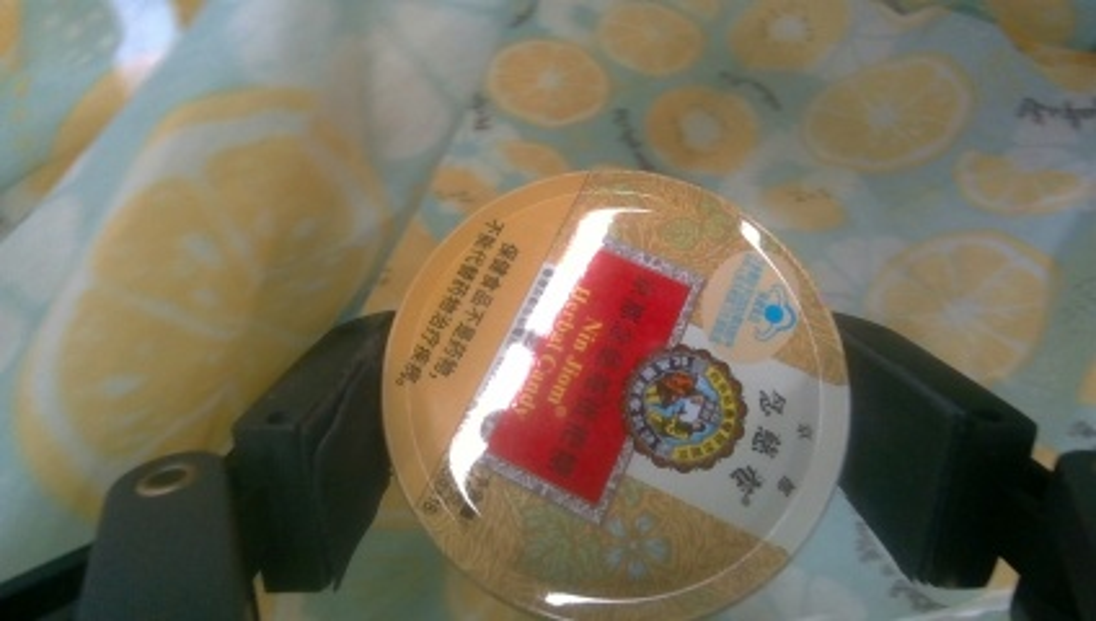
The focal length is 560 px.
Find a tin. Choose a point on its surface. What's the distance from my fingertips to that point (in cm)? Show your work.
Where the fingertips would meet: pixel (596, 348), depth ≈ 11.4 cm
Tin: pixel (616, 394), depth ≈ 7.3 cm
Ahead = object depth - fingertip depth = 7.3 - 11.4 = -4.1 cm
Right of the fingertips ≈ -0.1 cm
Down from the fingertips ≈ 0.3 cm
Total distance = sqrt(ahead^2 + right^2 + down^2) = sqrt((-4.1)^2 + (-0.1)^2 + 0.3^2) = 4.1 cm
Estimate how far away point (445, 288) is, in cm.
7.8
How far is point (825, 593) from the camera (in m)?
0.155
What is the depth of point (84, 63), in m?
0.203
